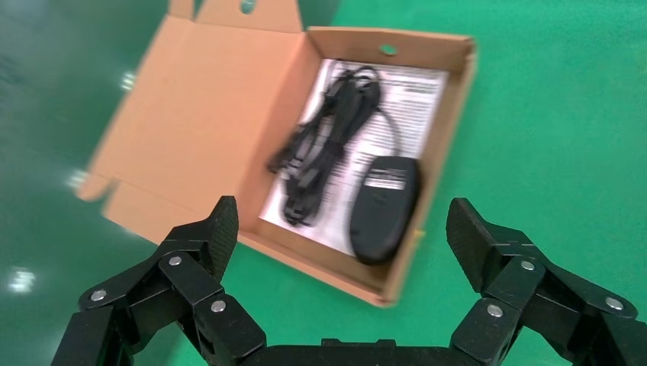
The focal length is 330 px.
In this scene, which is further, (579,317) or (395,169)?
(395,169)

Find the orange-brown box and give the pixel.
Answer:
[195, 113]

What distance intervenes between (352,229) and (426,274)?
0.241 feet

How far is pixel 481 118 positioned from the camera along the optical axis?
0.300 meters

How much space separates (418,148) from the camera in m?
0.309

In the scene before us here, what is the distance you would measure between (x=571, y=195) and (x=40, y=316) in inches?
26.59

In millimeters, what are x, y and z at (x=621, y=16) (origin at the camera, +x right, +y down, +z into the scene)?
(251, -144, 279)

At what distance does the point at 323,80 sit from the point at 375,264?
0.711 feet

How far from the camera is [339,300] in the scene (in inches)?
12.20

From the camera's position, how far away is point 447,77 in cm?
32.0

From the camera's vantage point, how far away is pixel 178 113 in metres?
0.427

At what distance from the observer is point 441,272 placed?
28.2 centimetres

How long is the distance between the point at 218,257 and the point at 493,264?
0.101m

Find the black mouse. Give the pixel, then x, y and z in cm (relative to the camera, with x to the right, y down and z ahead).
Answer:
[383, 206], at (5.2, 1.7, 29.1)

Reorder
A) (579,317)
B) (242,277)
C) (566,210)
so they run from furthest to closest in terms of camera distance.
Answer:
(242,277) → (566,210) → (579,317)

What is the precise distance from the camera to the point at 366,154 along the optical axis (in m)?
0.328

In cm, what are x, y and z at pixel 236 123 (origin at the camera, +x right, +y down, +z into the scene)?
(-10.2, -7.4, 38.3)

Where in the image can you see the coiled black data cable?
(320, 149)

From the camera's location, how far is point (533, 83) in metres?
0.291
